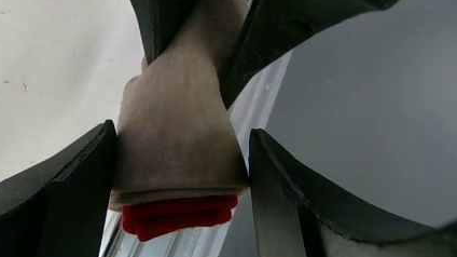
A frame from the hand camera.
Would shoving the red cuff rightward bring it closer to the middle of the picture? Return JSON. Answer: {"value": "yes"}
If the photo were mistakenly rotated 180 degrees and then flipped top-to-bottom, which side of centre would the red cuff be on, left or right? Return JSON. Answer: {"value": "right"}
